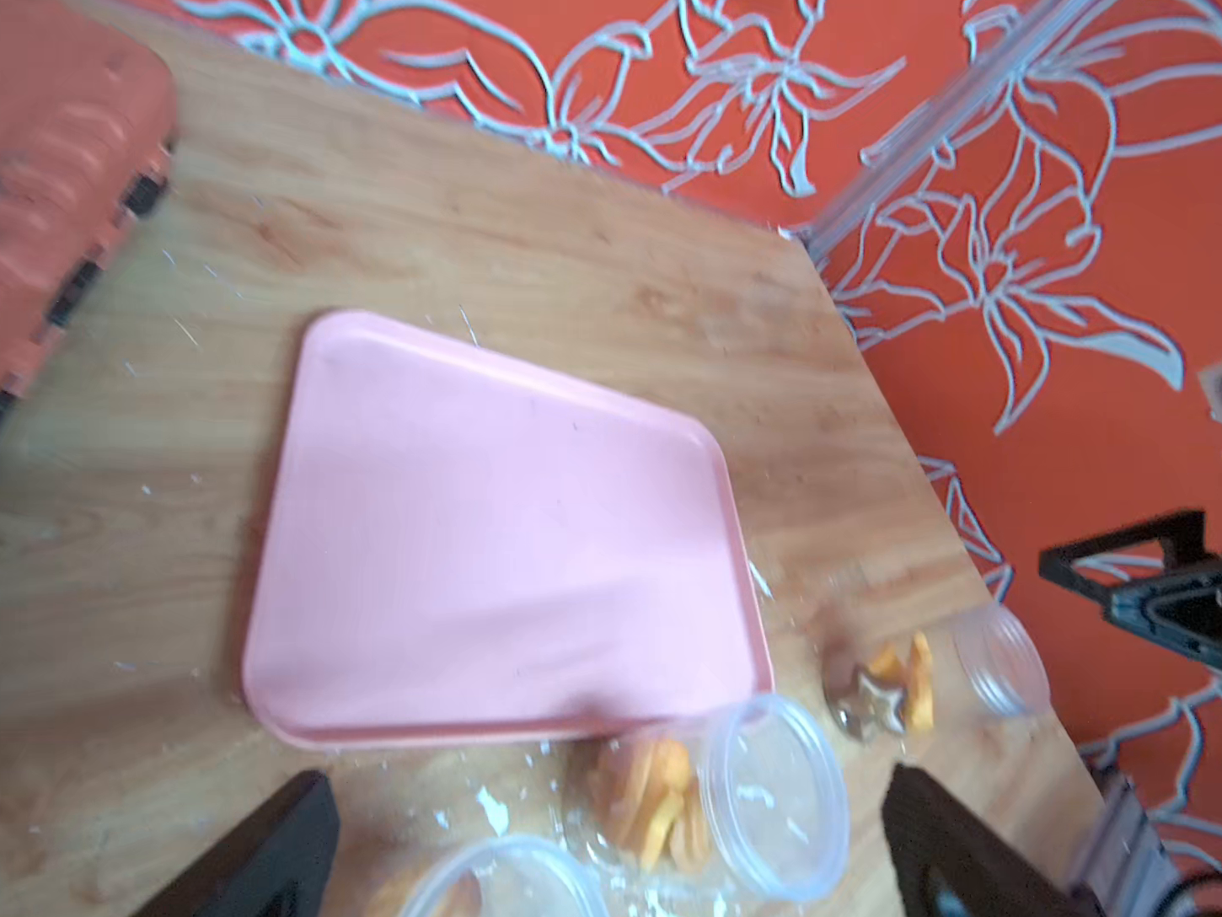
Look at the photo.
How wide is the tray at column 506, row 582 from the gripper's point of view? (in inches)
Around 8.8 inches.
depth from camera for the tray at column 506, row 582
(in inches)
Around 12.6 inches.
